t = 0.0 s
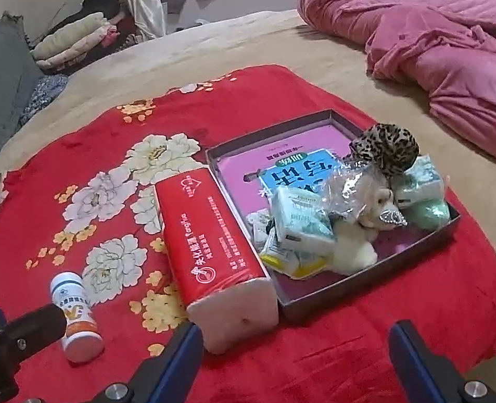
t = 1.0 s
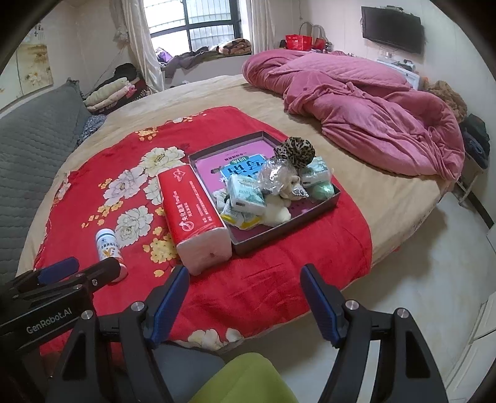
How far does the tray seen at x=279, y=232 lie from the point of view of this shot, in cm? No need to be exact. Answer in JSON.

{"answer_cm": 31}

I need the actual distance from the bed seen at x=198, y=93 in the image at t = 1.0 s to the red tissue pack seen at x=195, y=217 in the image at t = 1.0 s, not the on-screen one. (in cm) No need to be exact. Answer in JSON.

{"answer_cm": 120}

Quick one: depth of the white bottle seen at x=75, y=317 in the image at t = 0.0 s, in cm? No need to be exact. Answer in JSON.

{"answer_cm": 30}

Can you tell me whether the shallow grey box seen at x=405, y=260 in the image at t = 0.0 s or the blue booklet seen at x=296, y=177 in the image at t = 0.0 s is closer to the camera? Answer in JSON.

{"answer": "shallow grey box"}

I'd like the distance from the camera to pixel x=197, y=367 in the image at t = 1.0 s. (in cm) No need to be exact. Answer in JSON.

{"answer_cm": 19}

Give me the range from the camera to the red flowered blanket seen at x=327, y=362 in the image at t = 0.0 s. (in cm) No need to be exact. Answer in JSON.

{"answer_cm": 24}

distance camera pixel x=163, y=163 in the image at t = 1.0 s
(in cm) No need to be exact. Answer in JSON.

{"answer_cm": 51}

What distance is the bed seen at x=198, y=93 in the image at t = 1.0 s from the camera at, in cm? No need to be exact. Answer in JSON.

{"answer_cm": 107}

